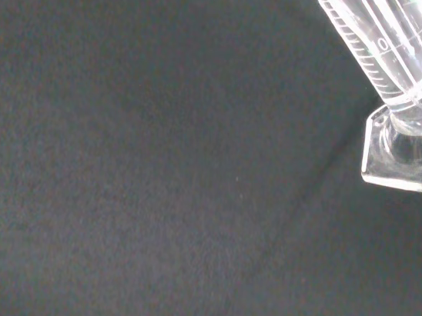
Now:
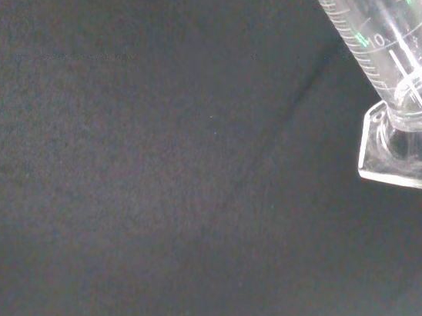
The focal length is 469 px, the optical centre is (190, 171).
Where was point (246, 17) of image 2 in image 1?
[273, 79]
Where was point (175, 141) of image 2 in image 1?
[200, 203]
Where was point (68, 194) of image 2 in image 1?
[85, 255]
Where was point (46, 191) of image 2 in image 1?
[63, 252]
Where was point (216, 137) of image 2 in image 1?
[242, 200]
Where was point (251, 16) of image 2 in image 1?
[279, 78]
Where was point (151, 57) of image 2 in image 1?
[176, 116]
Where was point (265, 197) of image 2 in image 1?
[295, 268]
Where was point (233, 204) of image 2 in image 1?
[261, 274]
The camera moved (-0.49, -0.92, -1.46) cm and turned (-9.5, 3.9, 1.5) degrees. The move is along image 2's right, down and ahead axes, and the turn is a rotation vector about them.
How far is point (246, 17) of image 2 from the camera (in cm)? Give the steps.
Match in image 1: (273, 79)
Lens distortion: small
Without the rotation = (273, 79) rotated by (9.5, -3.9, -1.5) degrees = (240, -6)
Parallax in y = -6 − 17 = -23 px
Pixels from centre = -6 − 171 = -177 px
Depth = (focal length × move down − pixels from centre × move ahead) / parallax = (469 × (-0.92) − (-177) × (-1.46)) / (-23) = (-431.48 − 258.42) / (-23) = -689.9 / (-23) = 30.0 cm
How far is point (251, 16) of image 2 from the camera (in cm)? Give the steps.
Match in image 1: (279, 78)
Lens distortion: small
Without the rotation = (279, 78) rotated by (9.5, -3.9, -1.5) degrees = (246, -7)
Parallax in y = -7 − 16 = -23 px
Pixels from centre = -7 − 171 = -178 px
Depth = (focal length × move down − pixels from centre × move ahead) / parallax = (469 × (-0.92) − (-178) × (-1.46)) / (-23) = (-431.48 − 259.88) / (-23) = -691.36 / (-23) = 30.1 cm
